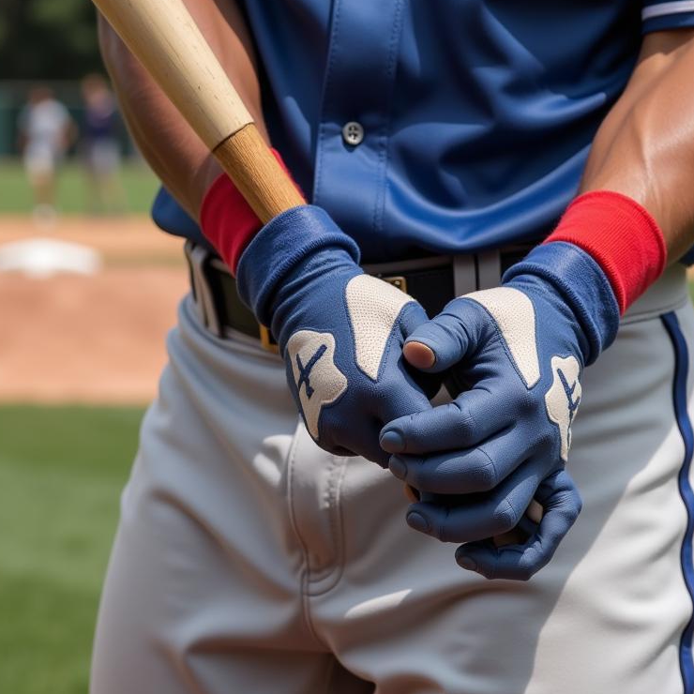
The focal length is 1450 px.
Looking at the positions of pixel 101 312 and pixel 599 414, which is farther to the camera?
pixel 101 312

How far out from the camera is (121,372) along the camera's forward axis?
985 centimetres

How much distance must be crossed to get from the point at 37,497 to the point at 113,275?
467 cm

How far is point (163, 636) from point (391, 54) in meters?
0.76

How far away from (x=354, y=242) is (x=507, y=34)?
12.6 inches

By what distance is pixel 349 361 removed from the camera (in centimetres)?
144

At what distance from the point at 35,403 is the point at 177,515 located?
23.9ft

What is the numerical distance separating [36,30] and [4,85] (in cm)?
291

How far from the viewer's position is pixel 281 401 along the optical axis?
5.85 feet

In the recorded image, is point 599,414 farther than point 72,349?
No

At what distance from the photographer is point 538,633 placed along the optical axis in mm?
1592

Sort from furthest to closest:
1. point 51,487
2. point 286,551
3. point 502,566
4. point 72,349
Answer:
point 72,349, point 51,487, point 286,551, point 502,566

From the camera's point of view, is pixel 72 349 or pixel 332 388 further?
pixel 72 349

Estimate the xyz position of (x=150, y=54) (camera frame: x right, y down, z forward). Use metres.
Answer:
(-0.21, -0.32, 1.58)

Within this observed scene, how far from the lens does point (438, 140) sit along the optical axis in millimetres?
1739

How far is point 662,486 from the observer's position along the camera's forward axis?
5.60 feet

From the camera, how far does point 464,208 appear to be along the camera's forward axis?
5.71 ft

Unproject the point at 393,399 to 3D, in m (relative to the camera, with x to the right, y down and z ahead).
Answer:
(0.05, 0.05, 1.42)

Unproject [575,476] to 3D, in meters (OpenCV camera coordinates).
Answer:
(0.26, 0.15, 1.66)

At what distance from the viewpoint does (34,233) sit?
21863 millimetres

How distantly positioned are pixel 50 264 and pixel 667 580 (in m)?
10.2

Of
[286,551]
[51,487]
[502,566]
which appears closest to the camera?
[502,566]

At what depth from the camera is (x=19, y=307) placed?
10499mm
